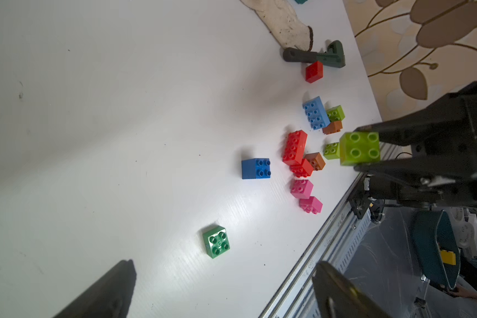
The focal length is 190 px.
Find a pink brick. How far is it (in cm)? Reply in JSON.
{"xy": [301, 189], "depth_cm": 36.3}
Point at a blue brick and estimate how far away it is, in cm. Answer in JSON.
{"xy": [255, 167], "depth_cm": 29.7}
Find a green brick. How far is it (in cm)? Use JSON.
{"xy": [331, 153], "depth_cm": 43.4}
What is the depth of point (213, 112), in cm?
31.0
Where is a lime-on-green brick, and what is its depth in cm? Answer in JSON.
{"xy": [358, 144], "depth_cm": 20.8}
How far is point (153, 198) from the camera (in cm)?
25.3
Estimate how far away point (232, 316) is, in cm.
29.8
